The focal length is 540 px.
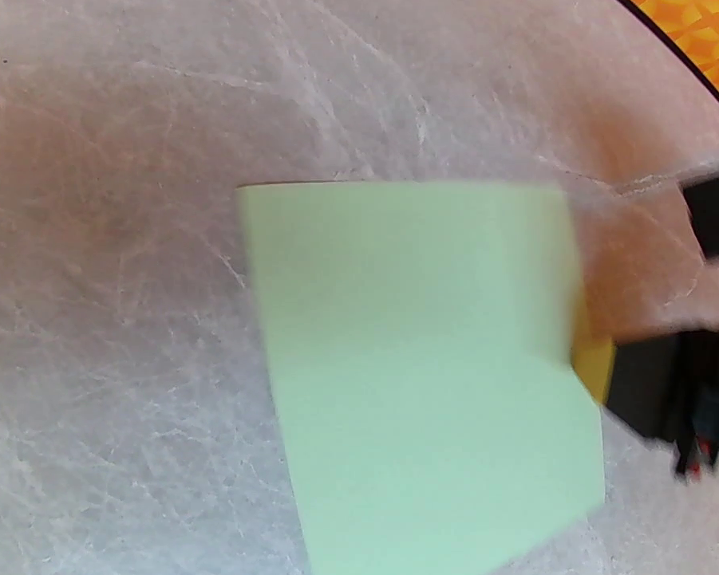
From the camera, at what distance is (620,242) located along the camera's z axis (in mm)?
329

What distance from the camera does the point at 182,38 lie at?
197 mm

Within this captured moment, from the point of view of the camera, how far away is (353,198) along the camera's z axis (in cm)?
22.8

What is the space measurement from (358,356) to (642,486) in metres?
0.250

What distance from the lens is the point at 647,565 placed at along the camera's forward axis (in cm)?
32.1

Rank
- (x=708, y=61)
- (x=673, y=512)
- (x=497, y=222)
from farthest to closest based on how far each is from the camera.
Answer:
(x=708, y=61) → (x=673, y=512) → (x=497, y=222)

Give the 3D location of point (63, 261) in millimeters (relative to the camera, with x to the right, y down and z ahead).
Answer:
(-102, -11, 165)

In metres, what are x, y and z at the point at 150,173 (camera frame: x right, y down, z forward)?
(-0.076, -0.044, 0.185)

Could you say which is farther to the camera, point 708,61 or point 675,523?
point 708,61

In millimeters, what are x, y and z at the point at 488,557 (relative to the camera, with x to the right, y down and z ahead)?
(68, 135, 242)

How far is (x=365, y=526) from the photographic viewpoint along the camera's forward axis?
211 millimetres

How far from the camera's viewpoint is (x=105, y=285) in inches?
6.78

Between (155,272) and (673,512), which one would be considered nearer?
(155,272)

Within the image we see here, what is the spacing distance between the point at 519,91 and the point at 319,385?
0.696 feet

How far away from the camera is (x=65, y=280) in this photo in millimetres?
165

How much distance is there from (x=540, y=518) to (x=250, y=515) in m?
0.167

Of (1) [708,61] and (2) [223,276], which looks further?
(1) [708,61]

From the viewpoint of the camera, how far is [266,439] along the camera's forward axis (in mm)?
194

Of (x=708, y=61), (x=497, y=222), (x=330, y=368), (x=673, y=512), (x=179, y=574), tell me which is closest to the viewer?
(x=179, y=574)

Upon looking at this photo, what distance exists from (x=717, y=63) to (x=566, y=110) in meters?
0.388

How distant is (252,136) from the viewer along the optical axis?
20.8cm

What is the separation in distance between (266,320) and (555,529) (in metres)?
0.204

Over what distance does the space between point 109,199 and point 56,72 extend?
2.40 inches
